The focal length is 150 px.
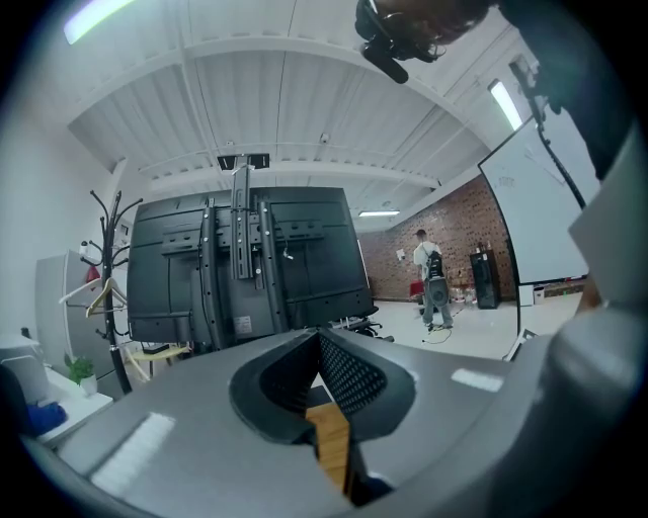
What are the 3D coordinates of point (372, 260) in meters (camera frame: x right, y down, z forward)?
(1.573, 0.136, 4.439)

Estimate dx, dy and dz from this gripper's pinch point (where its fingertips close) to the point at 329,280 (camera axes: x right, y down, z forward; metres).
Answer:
(0.033, 0.049, 0.513)

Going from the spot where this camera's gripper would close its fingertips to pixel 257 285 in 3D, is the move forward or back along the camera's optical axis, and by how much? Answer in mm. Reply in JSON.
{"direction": "forward", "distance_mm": 401}

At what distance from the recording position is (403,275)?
3.53 metres

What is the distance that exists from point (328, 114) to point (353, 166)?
848mm

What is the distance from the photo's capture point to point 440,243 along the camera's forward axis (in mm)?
2642

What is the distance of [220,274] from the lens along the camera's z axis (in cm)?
48.5

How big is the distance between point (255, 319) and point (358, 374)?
0.51 metres

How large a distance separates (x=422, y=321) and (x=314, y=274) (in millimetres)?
2516

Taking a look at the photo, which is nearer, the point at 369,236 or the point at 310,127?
the point at 310,127

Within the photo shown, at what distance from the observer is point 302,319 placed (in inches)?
21.14

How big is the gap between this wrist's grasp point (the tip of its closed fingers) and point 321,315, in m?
0.48

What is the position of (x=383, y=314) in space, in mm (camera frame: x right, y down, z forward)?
(1401, 1288, 3105)

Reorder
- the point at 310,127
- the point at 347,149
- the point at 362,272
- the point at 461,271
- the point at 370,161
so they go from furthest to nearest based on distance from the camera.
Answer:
the point at 461,271 > the point at 370,161 > the point at 347,149 > the point at 310,127 > the point at 362,272

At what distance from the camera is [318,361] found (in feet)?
0.33

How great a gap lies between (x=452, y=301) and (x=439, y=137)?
2.89 metres

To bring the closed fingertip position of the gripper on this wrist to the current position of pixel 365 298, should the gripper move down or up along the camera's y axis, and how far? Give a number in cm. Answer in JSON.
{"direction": "down", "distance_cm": 13.4}

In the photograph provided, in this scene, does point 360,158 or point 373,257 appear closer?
point 360,158

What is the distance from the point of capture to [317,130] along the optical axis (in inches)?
55.15

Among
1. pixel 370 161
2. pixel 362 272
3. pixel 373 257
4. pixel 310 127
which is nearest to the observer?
pixel 362 272

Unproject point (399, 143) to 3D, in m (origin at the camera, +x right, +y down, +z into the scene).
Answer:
(1.077, -1.529, 1.647)

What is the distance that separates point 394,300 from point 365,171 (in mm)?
3348

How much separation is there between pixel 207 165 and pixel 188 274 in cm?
176.5

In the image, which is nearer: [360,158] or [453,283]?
[360,158]

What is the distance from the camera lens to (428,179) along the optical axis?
2391mm

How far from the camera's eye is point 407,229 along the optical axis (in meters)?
3.37

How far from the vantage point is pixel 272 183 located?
6.704 ft
